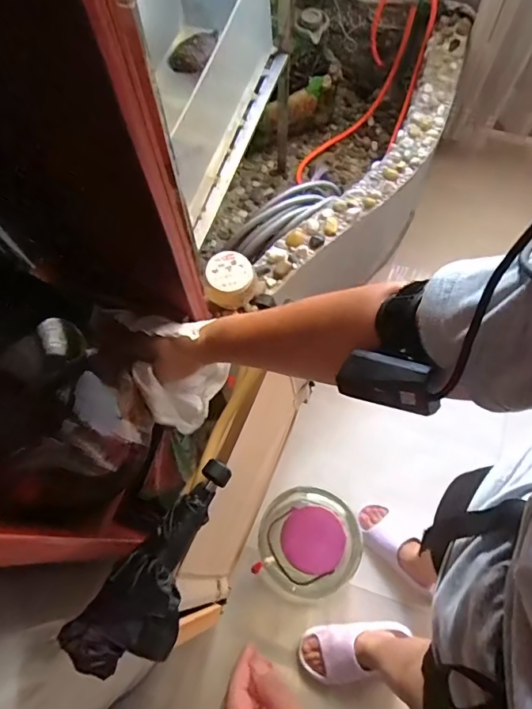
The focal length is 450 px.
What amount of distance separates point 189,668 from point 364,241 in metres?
1.264

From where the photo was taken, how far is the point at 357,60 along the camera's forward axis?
1.634 meters

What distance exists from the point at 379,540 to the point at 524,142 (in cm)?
153.9

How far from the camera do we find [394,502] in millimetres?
1168

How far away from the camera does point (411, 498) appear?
3.793ft

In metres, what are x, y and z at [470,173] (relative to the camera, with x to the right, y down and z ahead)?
(0.719, -0.636, 1.579)

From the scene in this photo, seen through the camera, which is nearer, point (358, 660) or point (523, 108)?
point (358, 660)

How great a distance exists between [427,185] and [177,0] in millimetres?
979

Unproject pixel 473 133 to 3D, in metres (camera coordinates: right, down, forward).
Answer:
(0.787, -0.842, 1.709)

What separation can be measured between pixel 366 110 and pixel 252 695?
1824mm

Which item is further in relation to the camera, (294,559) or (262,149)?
(262,149)

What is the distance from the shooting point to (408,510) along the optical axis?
3.779 ft

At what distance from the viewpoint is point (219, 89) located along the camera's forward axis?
3.571ft

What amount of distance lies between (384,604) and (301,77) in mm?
1592

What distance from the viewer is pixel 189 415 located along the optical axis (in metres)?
0.514

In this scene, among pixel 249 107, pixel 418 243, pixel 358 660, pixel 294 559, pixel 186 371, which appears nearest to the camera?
pixel 186 371

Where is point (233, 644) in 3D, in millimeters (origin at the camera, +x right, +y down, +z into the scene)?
(-78, 693, 1073)

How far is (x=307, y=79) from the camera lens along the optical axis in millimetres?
1499

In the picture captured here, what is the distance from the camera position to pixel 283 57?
1.160 m

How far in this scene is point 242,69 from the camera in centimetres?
129.5

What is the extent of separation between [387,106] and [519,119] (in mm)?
466

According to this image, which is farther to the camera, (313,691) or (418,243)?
(418,243)

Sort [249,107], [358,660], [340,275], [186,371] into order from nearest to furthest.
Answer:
[186,371] < [358,660] < [249,107] < [340,275]
